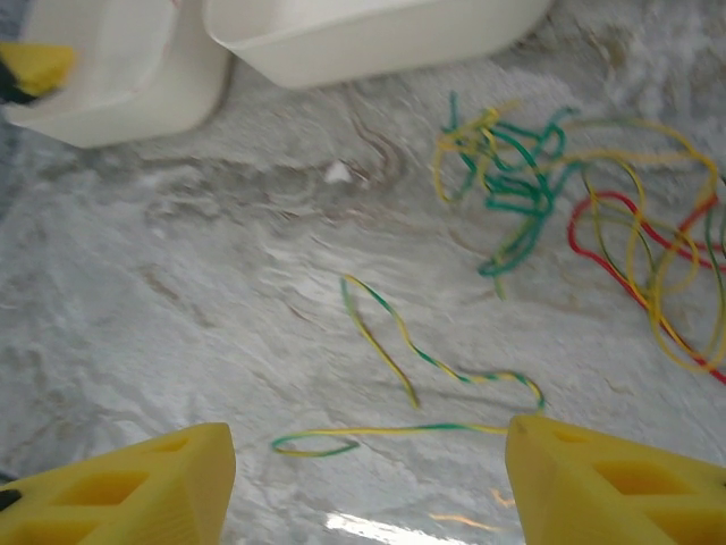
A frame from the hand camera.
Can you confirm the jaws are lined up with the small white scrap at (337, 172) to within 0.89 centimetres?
no
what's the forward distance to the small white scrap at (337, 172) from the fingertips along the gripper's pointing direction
27.8 centimetres
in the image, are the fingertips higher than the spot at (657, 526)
yes
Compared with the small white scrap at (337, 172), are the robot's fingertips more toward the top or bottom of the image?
bottom
